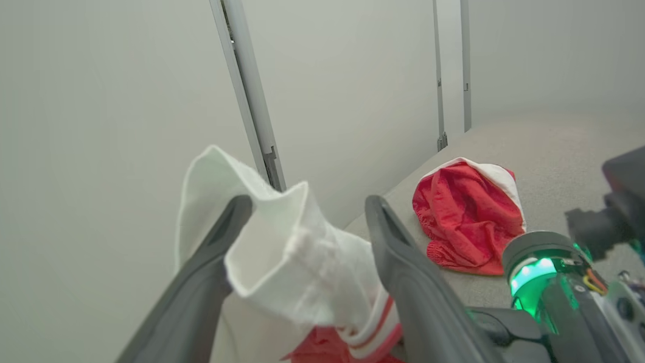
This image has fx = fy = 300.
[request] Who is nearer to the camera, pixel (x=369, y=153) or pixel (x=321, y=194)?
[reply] Pixel (x=321, y=194) is closest.
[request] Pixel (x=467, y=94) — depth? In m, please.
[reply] It's about 1.304 meters away.
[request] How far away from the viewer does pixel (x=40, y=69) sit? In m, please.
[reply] About 0.411 meters from the camera.
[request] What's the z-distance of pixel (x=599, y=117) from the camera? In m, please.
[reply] I'd estimate 0.867 meters.
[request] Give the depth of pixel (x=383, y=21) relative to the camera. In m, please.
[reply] About 1.019 meters from the camera.
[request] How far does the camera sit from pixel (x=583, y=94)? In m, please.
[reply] 1.038 meters.
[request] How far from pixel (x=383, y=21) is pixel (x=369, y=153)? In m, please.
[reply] Best guess: 0.454 meters.
